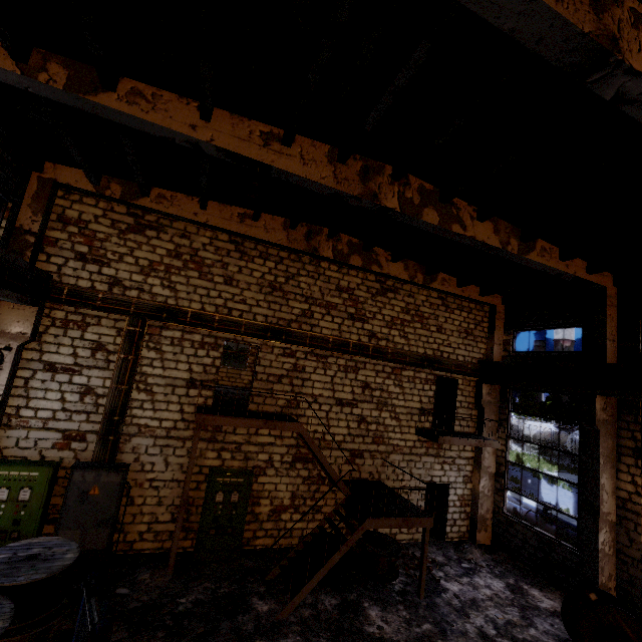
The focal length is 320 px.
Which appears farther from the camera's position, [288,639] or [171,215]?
[171,215]

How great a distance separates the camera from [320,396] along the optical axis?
11.8m

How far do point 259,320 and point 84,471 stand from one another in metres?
6.42

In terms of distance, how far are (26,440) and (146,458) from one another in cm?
304

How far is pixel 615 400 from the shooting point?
33.9 ft

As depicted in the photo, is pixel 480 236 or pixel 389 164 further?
pixel 480 236

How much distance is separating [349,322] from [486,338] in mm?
6993

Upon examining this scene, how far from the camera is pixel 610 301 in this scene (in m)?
10.7

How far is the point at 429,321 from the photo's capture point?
1383 centimetres

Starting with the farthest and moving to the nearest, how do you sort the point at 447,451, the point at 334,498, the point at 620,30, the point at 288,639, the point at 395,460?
1. the point at 447,451
2. the point at 395,460
3. the point at 334,498
4. the point at 288,639
5. the point at 620,30

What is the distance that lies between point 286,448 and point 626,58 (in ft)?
38.1

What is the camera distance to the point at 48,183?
9.11 metres

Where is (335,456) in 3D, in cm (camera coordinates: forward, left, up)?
(1174, -53, -497)

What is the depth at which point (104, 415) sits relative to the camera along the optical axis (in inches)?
367

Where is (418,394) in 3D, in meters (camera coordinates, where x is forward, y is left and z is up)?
(13.27, -4.04, -3.05)

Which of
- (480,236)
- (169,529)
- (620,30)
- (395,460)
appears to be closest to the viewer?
(620,30)

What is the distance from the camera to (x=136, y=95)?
6129 mm

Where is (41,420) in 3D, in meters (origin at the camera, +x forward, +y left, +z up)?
(8.86, 7.71, -2.75)

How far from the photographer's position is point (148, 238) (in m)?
10.3

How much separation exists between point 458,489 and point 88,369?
47.3 ft

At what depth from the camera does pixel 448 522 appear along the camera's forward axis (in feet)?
43.3

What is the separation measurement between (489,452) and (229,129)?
15.0 meters
